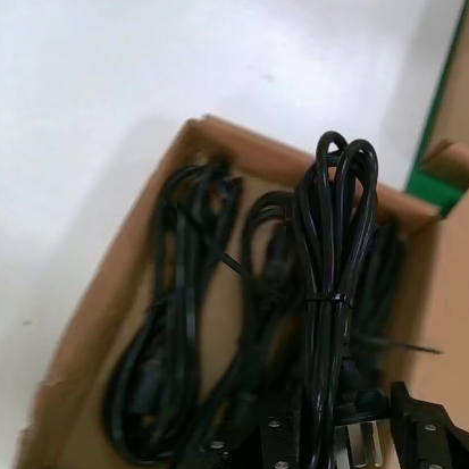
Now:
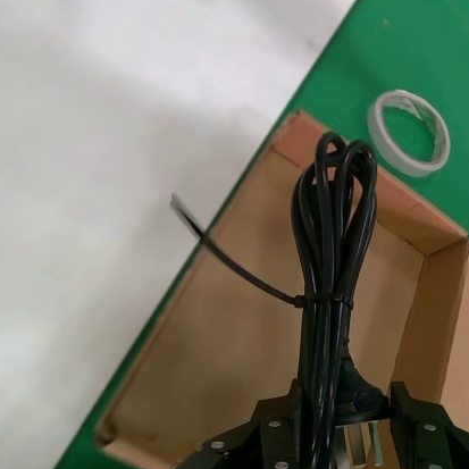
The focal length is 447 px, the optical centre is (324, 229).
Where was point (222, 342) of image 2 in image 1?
out of view
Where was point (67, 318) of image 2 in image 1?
[387, 103]
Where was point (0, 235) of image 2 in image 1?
[338, 58]
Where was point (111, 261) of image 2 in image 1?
[400, 69]
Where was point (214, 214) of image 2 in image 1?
[451, 35]
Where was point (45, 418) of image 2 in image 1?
[393, 158]
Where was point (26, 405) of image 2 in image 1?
[382, 151]
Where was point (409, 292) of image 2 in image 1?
out of view
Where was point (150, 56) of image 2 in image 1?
out of view
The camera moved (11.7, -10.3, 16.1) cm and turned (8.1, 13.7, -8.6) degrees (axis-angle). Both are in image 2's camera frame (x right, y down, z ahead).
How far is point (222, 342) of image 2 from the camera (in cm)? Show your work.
Match in image 1: out of view, so can't triangulate
Estimated depth ≈ 29.0 cm
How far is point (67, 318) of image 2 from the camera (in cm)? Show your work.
Match in image 1: (387, 103)
Lens distortion: small
Without the rotation = (387, 103) rotated by (-8.1, -13.7, 8.6) degrees = (292, 172)
Shift in x = 292 - 67 = 225 px
Pixels from centre = 292 - 324 = -32 px
Depth = (focal length × move right - pixels from centre × move ahead) / shift = (447 × 11.7 - (-32) × 16.1) / 225 = (5229.9 - (-515.2)) / 225 = 5745.1 / 225 = 25.5 cm
